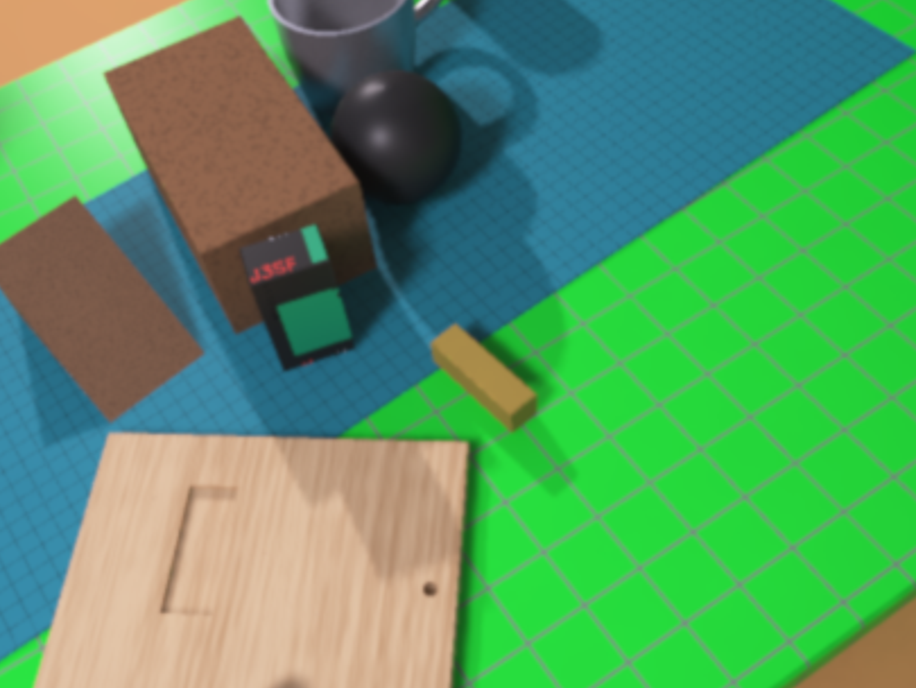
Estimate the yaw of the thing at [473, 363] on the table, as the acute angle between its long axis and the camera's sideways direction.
49°.

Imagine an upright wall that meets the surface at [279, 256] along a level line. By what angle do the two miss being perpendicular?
0°.

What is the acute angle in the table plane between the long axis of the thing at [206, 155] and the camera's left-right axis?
61°.

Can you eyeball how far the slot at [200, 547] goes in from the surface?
0.003 m.

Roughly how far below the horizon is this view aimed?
55°.

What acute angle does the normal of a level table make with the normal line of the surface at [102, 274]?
26°.

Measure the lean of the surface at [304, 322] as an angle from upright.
0°.

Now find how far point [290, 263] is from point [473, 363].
0.095 m.

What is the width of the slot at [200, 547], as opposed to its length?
0.023 m.

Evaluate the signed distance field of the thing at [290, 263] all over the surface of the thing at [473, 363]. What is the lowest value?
0.040 m.

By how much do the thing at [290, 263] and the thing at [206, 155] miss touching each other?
0.011 m.

